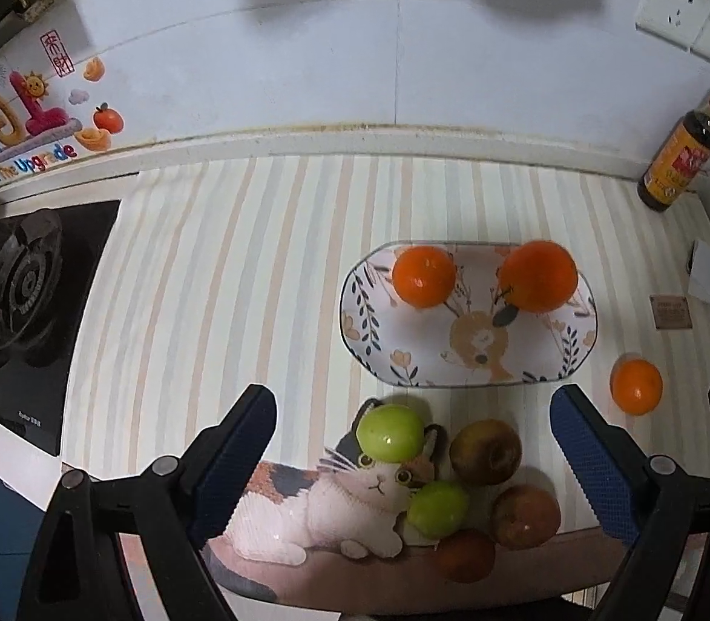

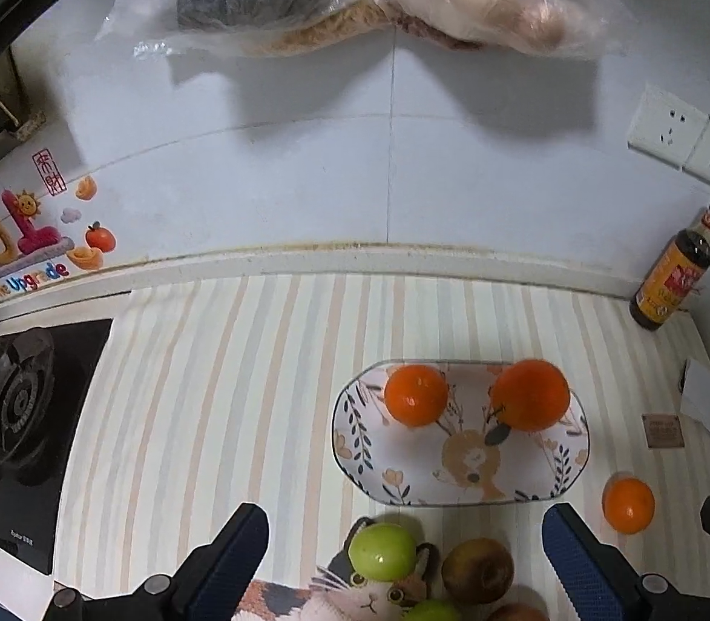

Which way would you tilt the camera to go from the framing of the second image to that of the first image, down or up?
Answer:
Down
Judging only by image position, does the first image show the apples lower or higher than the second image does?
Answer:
Higher
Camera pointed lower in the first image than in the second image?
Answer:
Yes
